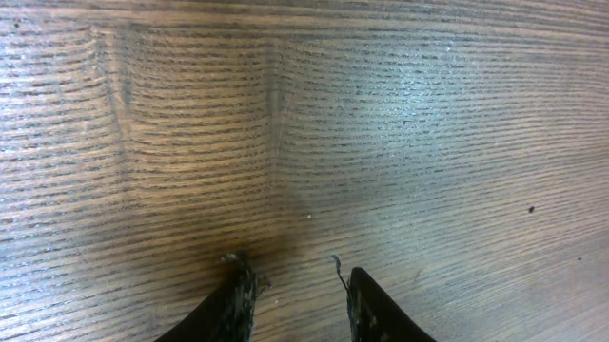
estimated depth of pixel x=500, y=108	121 millimeters
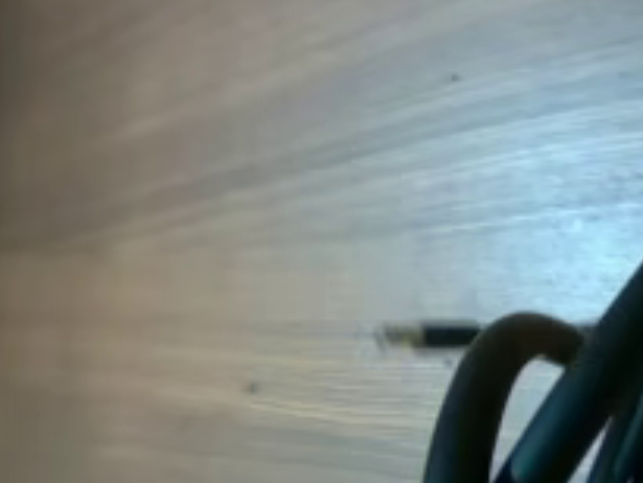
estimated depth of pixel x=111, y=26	774 millimeters
